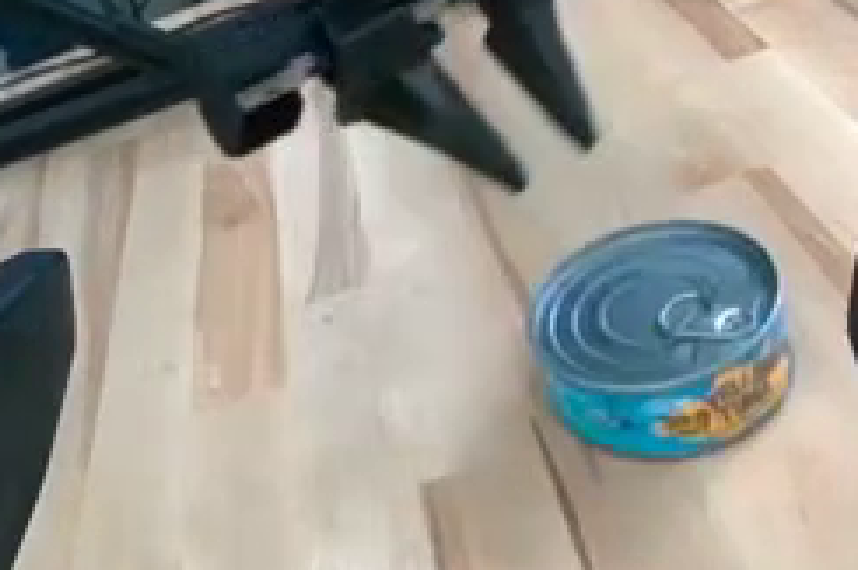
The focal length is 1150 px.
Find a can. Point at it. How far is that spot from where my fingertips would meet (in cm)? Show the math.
Where the fingertips would meet: at (495, 312), depth ≈ 10.9 cm
Can: at (656, 316), depth ≈ 36.9 cm
Ahead = object depth − fingertip depth = 36.9 − 10.9 = 26.0 cm
Right of the fingertips ≈ 7.7 cm
Down from the fingertips ≈ 4.6 cm
Straight-line distance = √(ahead² + right² + down²) = √(26.0² + 7.7² + 4.6²) = 27.5 cm
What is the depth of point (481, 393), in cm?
42.4
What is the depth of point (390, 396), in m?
0.439
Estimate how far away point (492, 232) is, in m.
0.512
